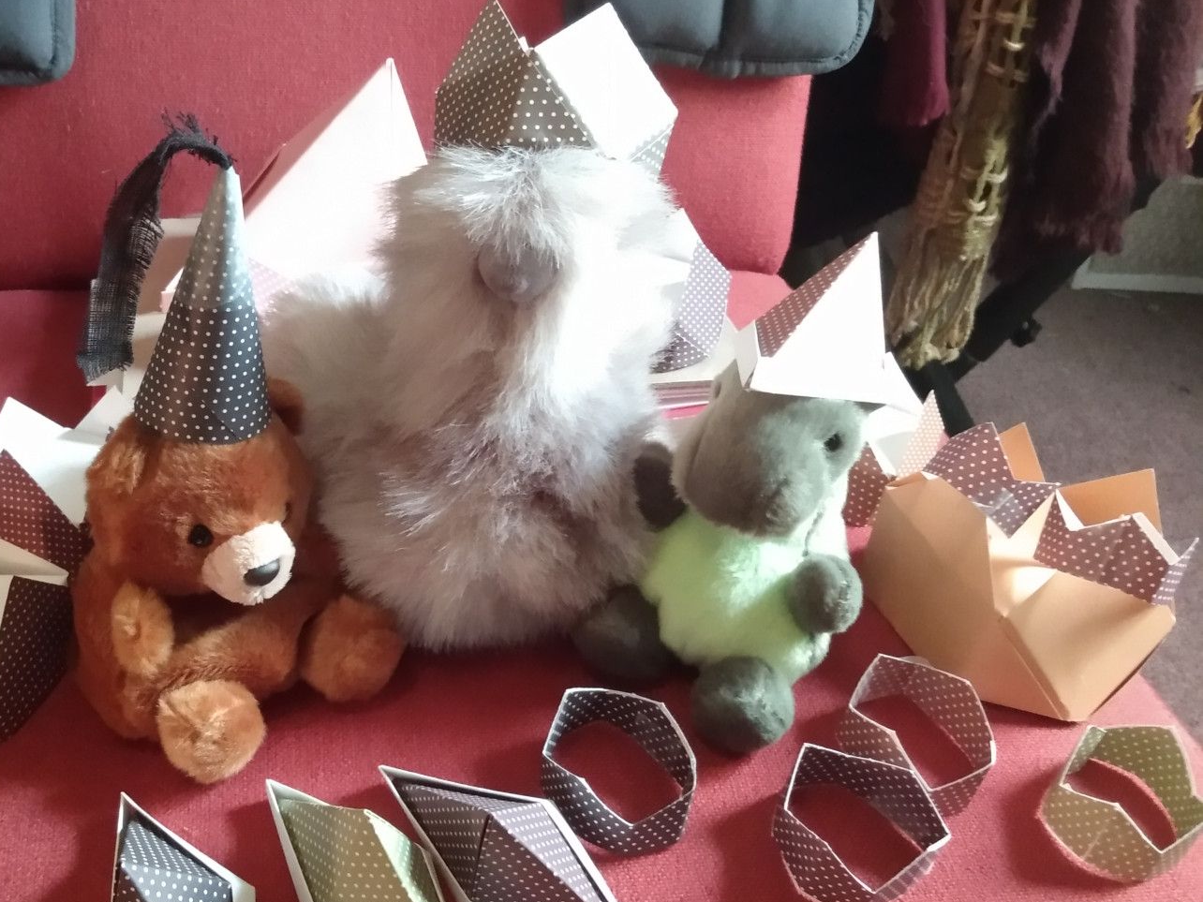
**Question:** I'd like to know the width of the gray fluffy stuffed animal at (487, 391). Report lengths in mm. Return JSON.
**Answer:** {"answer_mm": 157}

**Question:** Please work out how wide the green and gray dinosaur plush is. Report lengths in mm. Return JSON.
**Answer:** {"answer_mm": 96}

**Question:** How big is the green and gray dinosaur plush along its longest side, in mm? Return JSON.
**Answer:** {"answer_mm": 144}

